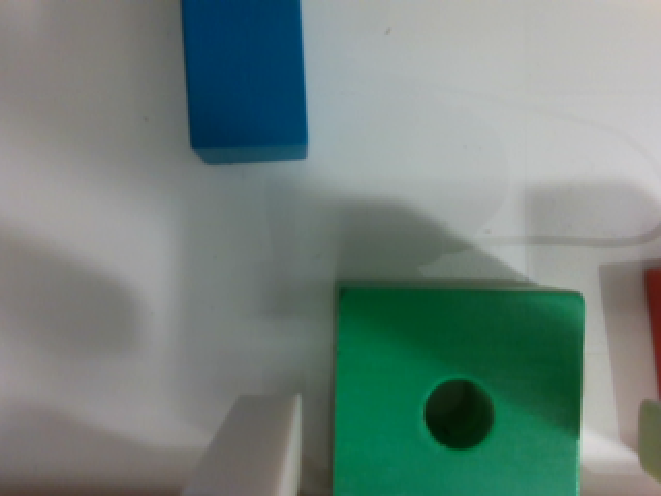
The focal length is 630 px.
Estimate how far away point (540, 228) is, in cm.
18.5
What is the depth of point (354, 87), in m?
0.18
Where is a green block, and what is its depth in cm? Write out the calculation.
Location: (498, 412)
Opposite edges: (337, 391), (579, 394)
Size in the image = √((579 − 337)² + (394 − 391)²) = 242 px
Real size ≈ 5.8 cm
Depth = focal length × real size / size in the image = 630 × 5.8 / 242 = 15.1 cm
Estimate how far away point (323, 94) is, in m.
0.18
